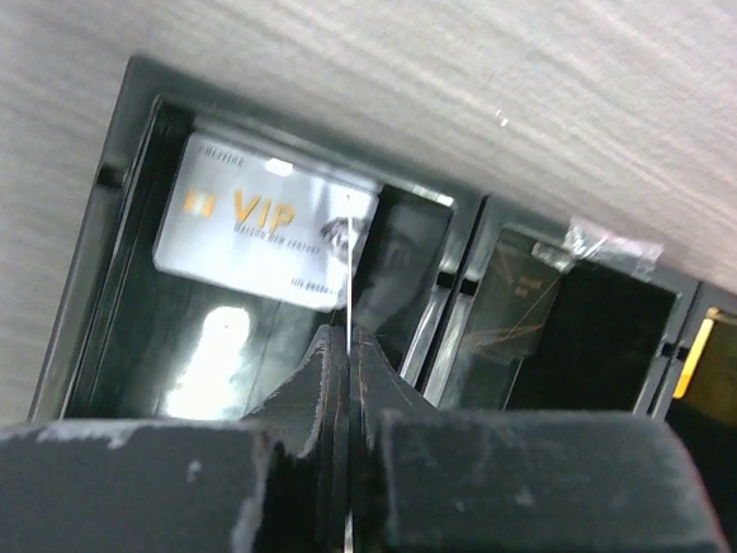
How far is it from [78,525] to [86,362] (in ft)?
0.499

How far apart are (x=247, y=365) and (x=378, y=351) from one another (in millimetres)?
138

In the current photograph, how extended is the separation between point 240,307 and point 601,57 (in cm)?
24.0

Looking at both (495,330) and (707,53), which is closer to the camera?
(495,330)

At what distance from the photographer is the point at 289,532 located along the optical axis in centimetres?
4.5

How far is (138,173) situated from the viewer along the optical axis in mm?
145

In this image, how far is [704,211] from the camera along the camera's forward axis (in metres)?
0.329

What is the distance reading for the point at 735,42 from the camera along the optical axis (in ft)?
1.024

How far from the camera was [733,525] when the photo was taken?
0.283m

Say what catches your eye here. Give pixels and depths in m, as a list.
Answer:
- thin whitish credit card [349, 273]: 0.230 m

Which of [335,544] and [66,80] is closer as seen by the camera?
[335,544]

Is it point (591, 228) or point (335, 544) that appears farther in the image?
point (591, 228)

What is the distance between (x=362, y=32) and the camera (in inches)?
9.03

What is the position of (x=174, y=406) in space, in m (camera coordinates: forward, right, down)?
(0.232, -0.091, 0.061)

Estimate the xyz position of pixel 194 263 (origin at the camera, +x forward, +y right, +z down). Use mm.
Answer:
(214, -75, -6)

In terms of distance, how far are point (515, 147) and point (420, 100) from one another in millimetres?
61

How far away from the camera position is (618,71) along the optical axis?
0.285 meters

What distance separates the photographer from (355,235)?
9.00 inches
